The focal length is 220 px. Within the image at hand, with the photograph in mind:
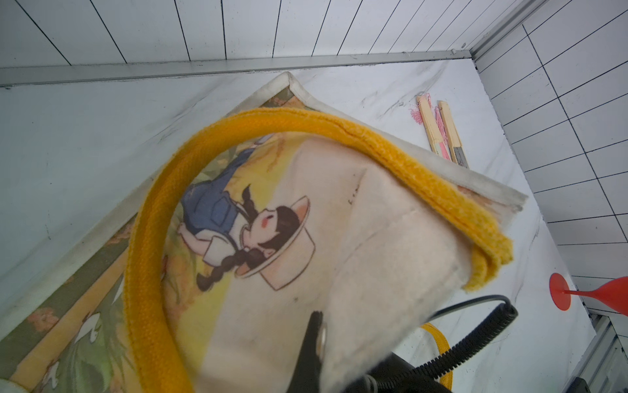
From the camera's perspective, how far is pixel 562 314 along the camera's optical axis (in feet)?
1.591

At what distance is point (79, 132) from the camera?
0.834 feet

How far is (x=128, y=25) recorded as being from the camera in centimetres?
26.2

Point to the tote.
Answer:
(391, 238)

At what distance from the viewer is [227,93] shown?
0.325 metres

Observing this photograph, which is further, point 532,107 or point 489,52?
point 489,52

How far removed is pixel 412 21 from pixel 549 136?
43.7cm

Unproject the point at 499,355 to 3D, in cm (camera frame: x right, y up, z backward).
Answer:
(31.4, -26.8, -39.6)

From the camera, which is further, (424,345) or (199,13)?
(424,345)

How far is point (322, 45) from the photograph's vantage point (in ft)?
1.307

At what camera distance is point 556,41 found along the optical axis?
49.2cm

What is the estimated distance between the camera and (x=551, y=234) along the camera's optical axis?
0.590 metres

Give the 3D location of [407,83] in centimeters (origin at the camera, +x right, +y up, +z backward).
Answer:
(17.7, 22.7, -46.9)

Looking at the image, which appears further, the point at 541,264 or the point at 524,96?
the point at 524,96

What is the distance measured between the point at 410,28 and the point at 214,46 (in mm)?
374

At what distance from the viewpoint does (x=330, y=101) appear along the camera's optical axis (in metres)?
0.386

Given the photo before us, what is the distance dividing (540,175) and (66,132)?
0.921 meters

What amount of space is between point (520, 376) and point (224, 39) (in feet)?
2.408
